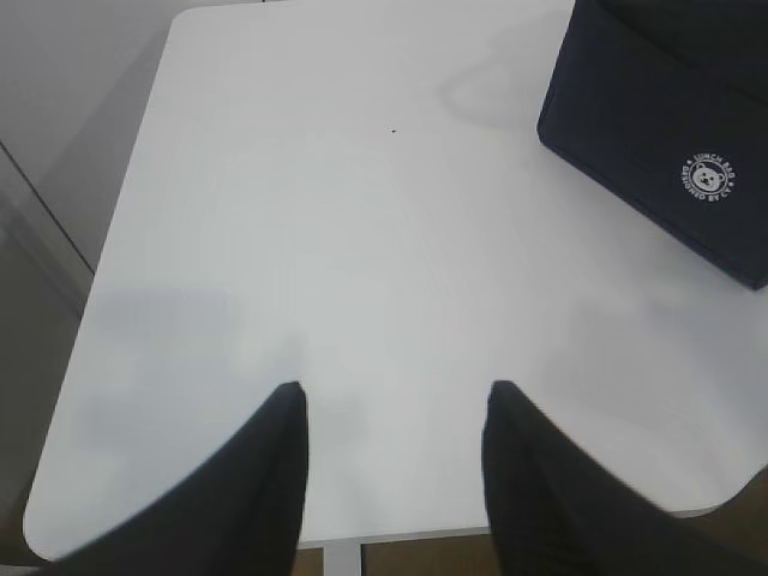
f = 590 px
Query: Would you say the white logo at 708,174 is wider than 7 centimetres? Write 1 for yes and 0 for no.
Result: 0
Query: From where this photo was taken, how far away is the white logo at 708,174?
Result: 35.4 centimetres
